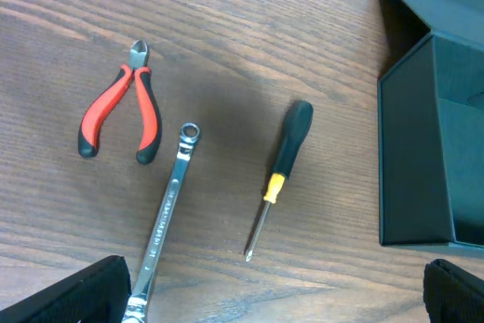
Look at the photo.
Q1. In the approach direction, what's the distance between the fingertips and the silver wrench in cm? Reply in plain English.
A1. Something like 7.1 cm.

Q2. lateral/vertical alignment correction for the pliers
Give it in cm. Reply in plain English.
A2. The offset is 13.5 cm to the left and 1.2 cm up.

Q3. Quick one: lateral offset from the jaws to the silver wrench in cm? Reply in plain English.
A3. Approximately 9.5 cm to the left.

Q4. how much distance between gripper fingers and the screwdriver
Give it in cm. Reply in plain English.
A4. My estimate: 19.3 cm.

Q5. How far does the hand have to reach forward to get level with the pliers in cm? Reply in plain English.
A5. Something like 15.6 cm.

